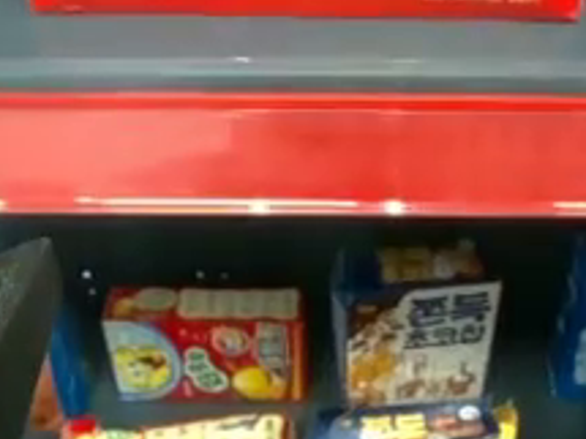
Q: Do you think the point at (x=55, y=25) or the point at (x=102, y=361) is closer to the camera?
A: Looking at the point at (x=55, y=25) and the point at (x=102, y=361), the camera sits closer to the point at (x=55, y=25).
Q: What is the depth value of the point at (x=107, y=74)?
A: The point at (x=107, y=74) appears at a camera distance of 30.0 cm.
Q: distance from the point at (x=55, y=25) to the point at (x=363, y=355)?
A: A straight line from the point at (x=55, y=25) to the point at (x=363, y=355) would be 31.6 cm long.
Q: What's the camera depth reading for the point at (x=252, y=53)?
A: The distance from the camera to the point at (x=252, y=53) is 30.8 cm.
